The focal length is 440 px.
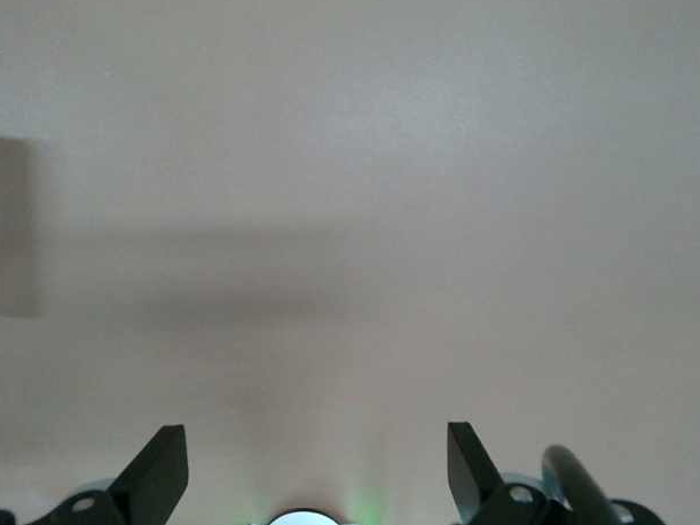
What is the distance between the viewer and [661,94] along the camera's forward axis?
570 mm

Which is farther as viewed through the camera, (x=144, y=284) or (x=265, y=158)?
(x=144, y=284)

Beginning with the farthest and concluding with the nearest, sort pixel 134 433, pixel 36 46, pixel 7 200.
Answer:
1. pixel 134 433
2. pixel 7 200
3. pixel 36 46

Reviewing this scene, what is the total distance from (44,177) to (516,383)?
0.728 metres

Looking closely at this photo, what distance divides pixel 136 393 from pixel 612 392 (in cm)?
71.8

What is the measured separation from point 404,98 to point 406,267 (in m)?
0.224

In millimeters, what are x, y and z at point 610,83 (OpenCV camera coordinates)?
(332, -229, 567)

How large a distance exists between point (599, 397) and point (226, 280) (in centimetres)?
58.1

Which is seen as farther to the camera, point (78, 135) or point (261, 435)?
point (261, 435)

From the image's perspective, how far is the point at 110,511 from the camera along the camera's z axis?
100 millimetres

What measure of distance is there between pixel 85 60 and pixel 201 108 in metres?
0.156

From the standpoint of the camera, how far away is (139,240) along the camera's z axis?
0.611 meters

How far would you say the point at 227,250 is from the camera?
614mm

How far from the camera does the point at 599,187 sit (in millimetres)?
596

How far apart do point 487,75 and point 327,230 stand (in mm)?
287

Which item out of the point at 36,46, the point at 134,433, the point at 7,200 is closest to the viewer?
the point at 36,46

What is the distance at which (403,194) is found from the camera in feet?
1.962

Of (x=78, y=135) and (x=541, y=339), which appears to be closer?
(x=78, y=135)

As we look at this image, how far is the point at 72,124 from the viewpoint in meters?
0.577

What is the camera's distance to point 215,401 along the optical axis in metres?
0.666

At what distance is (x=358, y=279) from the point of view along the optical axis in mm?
623

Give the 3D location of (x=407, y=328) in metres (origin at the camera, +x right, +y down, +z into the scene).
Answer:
(0.082, 0.095, 0.640)

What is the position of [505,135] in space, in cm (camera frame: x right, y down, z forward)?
(20.4, -16.6, 58.1)
